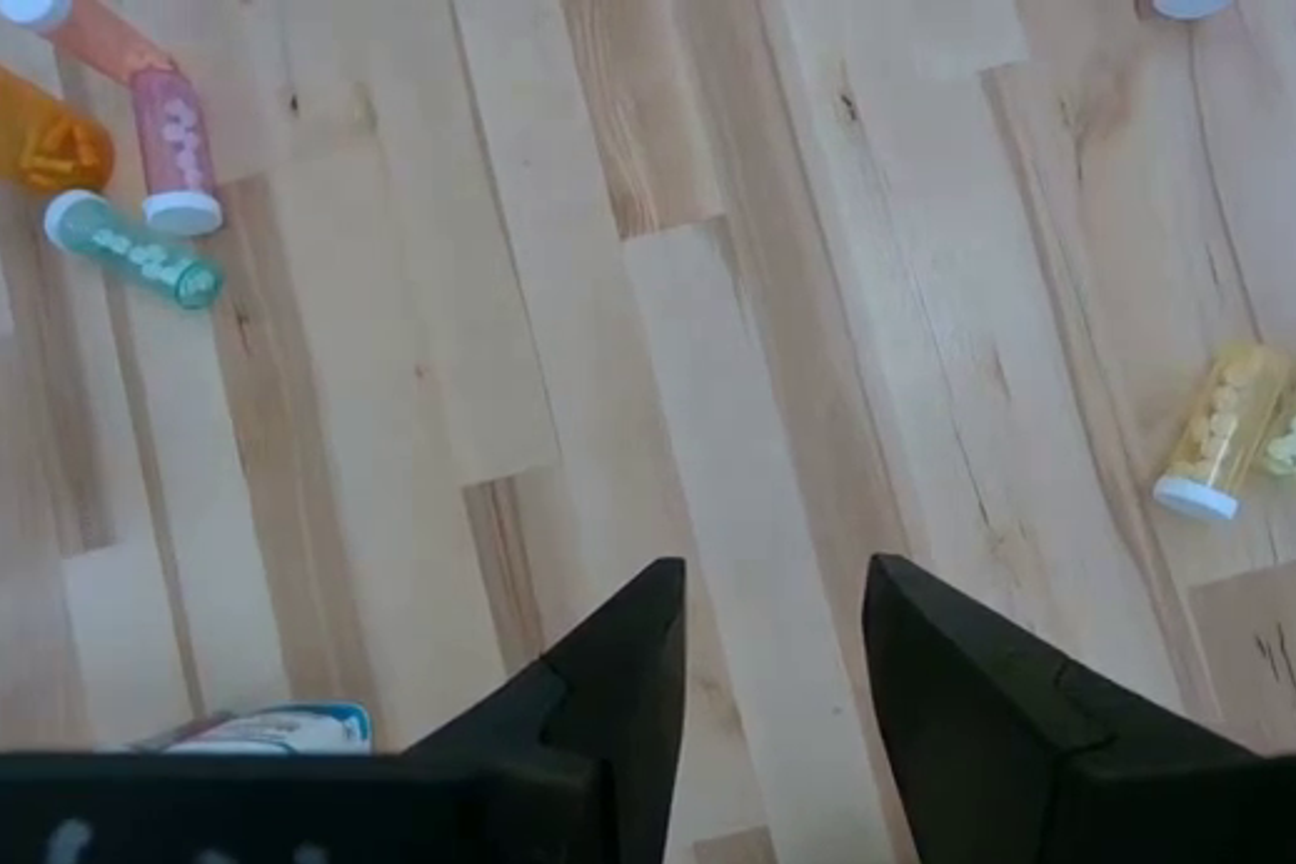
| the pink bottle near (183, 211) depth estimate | 32.0 cm |
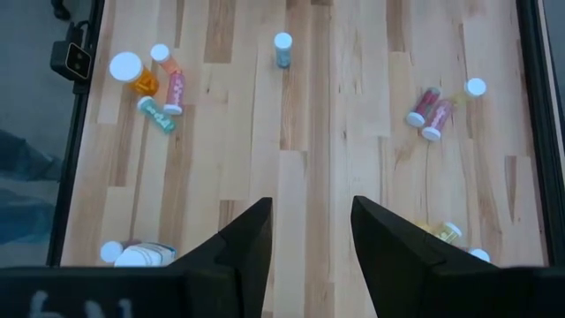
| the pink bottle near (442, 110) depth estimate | 45.4 cm |
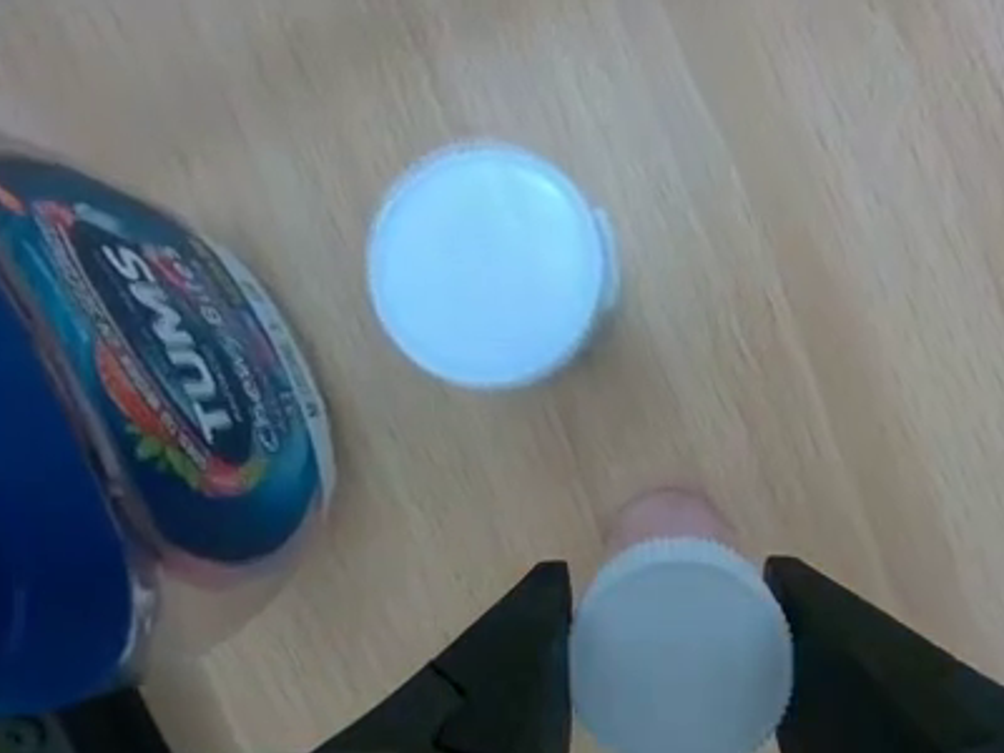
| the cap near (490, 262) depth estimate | 8.7 cm |
